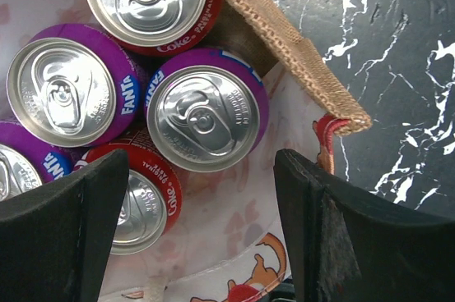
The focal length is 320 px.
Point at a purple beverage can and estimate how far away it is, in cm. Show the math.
Position in the image: (76, 87)
Endpoints: (29, 43), (120, 134)
Size in pixels = sqrt((120 - 29)^2 + (134 - 43)^2) = 129 px
Physical size ≈ 5.9 cm
Depth = focal length * physical size / size in pixels = 320 * 5.9 / 129 = 14.6 cm
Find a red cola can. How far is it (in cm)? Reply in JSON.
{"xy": [150, 212], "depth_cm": 16.9}
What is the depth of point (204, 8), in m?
0.142
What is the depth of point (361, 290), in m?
0.071
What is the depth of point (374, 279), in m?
0.065
